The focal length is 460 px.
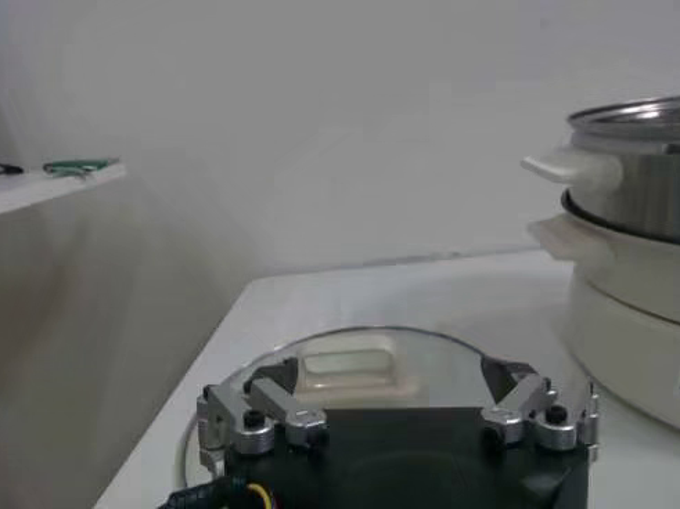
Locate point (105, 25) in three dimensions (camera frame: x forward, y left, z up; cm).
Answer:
(64.9, 32.4, 31.7)

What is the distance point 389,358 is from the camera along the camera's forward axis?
0.359m

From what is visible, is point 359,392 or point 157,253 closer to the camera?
point 359,392

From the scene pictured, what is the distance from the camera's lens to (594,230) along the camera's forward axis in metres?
0.318

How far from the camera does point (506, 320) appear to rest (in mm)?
506

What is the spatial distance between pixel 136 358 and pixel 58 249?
227 millimetres

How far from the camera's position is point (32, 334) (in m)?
0.838

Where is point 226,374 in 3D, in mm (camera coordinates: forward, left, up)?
(492, 120, -128)

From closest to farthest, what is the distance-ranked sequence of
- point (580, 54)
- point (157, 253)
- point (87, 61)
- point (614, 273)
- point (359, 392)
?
point (614, 273)
point (359, 392)
point (580, 54)
point (87, 61)
point (157, 253)

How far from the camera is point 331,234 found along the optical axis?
71.6 cm

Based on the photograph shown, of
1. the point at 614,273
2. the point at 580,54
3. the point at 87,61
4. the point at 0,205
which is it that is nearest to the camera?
the point at 614,273

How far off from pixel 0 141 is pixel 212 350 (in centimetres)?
50.0

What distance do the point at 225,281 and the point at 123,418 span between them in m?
0.367

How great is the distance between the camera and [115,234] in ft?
2.480

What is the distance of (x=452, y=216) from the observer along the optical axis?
0.687 m

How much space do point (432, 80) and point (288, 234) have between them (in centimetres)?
31.2

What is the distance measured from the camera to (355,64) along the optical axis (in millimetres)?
629

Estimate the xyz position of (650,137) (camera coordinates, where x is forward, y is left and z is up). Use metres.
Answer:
(0.262, -0.187, 0.071)

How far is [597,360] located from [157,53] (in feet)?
2.181

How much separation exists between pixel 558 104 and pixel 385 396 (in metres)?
0.491

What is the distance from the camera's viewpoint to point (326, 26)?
24.30 inches

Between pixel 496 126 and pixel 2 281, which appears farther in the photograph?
pixel 2 281
